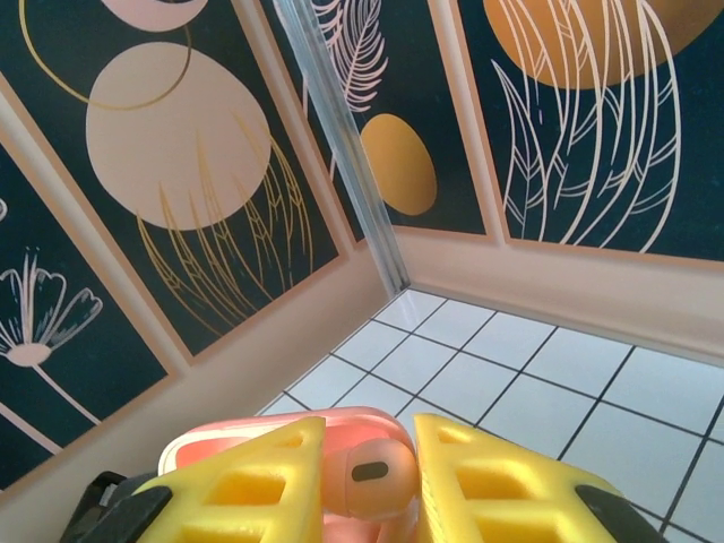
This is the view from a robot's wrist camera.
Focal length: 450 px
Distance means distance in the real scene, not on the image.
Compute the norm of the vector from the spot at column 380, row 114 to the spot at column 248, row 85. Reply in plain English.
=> Estimated: 8.2 inches.
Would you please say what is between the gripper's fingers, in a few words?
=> A rounded peach object with a dark oval mark
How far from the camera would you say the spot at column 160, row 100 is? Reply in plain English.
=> 23.8 inches.
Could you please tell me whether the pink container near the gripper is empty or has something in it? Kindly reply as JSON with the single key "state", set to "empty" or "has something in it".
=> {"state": "has something in it"}
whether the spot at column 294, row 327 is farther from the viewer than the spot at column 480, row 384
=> Yes.
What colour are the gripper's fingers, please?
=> Yellow, with dark grey parts
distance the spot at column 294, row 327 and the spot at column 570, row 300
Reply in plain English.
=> Somewhere around 17.6 inches.
